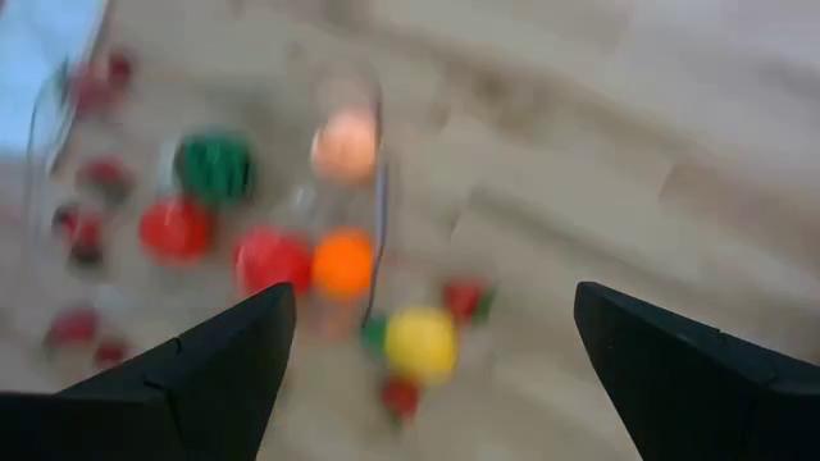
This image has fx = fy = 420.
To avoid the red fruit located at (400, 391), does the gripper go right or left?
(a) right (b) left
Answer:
(a)
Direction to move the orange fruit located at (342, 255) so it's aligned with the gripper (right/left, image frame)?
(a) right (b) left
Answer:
(a)
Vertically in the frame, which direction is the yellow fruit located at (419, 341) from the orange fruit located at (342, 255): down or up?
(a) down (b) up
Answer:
(a)
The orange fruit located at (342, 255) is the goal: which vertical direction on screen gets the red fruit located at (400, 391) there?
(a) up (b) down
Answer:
(a)
